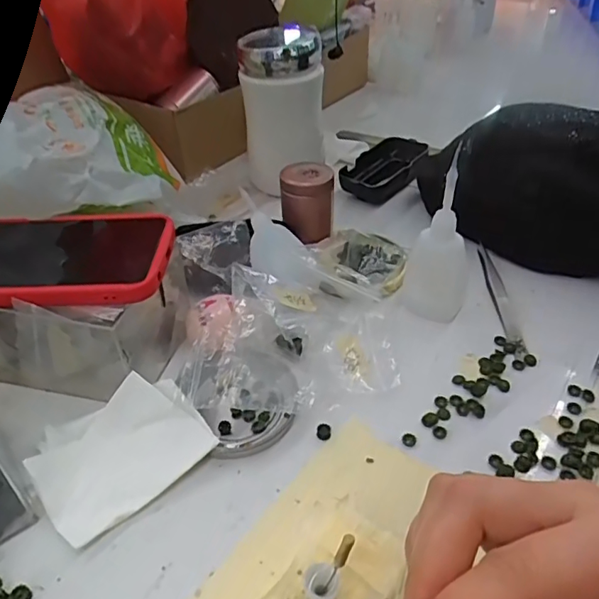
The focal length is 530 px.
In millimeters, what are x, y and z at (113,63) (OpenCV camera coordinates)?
(-182, -231, 520)

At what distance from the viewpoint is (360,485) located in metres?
0.29

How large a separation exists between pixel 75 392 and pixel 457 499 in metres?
0.26

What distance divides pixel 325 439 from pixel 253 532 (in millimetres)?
66

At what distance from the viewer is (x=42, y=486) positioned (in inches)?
11.13

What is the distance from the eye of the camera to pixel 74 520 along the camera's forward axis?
275 millimetres

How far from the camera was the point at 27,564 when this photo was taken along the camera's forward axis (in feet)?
0.86

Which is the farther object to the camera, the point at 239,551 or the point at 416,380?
the point at 416,380

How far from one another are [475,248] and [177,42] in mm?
350

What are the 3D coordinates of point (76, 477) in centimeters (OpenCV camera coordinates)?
(-12.1, 9.7, 29.0)

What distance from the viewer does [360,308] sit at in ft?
1.30

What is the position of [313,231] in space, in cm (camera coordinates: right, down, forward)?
(1.2, -5.8, 45.9)

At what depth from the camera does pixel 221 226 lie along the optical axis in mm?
421

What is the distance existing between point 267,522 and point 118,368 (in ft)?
0.41

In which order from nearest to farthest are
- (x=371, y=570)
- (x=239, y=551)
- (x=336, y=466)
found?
(x=371, y=570)
(x=239, y=551)
(x=336, y=466)

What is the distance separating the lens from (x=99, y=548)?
267 mm

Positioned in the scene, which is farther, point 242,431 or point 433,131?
point 433,131

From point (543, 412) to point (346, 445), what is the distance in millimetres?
123

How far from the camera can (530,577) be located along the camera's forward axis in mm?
145

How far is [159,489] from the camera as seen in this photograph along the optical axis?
0.29m

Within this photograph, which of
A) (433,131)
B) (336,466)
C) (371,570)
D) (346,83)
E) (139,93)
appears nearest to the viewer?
(371,570)

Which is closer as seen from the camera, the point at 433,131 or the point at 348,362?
the point at 348,362

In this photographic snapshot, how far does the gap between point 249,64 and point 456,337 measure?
0.967 ft
